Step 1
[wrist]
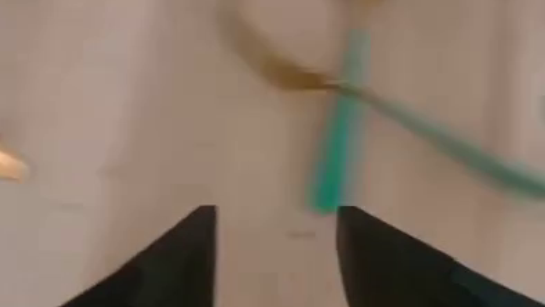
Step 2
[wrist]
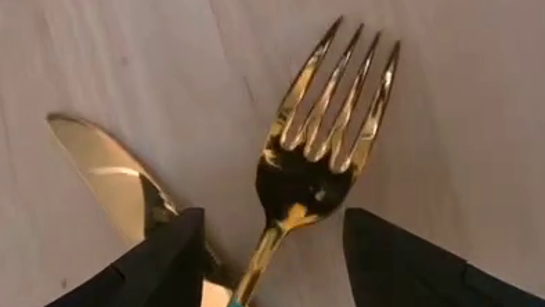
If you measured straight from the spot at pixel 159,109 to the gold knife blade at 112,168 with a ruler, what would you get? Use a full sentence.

The 3D distance between the spot at pixel 159,109 and the gold knife blade at 112,168 comes to 2.1 centimeters.

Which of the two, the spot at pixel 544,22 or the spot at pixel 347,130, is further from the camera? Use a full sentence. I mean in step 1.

Ranking the spot at pixel 544,22 and the spot at pixel 347,130 by depth, the farther comes out as the spot at pixel 544,22.

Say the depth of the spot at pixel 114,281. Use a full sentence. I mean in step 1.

In camera coordinates, the spot at pixel 114,281 has a depth of 6.5 centimeters.

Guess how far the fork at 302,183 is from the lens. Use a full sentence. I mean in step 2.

The fork at 302,183 lies at roughly 11.4 centimeters from the camera.

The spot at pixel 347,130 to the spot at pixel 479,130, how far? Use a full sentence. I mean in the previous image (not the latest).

The spot at pixel 347,130 and the spot at pixel 479,130 sit about 7.2 centimeters from each other.

